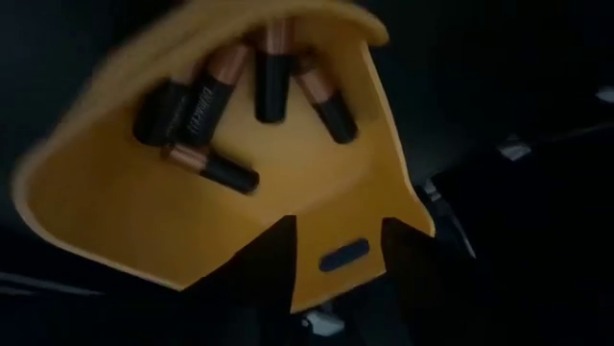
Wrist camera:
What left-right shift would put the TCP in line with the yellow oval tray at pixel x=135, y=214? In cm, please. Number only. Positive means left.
7.8
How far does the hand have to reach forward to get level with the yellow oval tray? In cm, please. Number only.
1.1
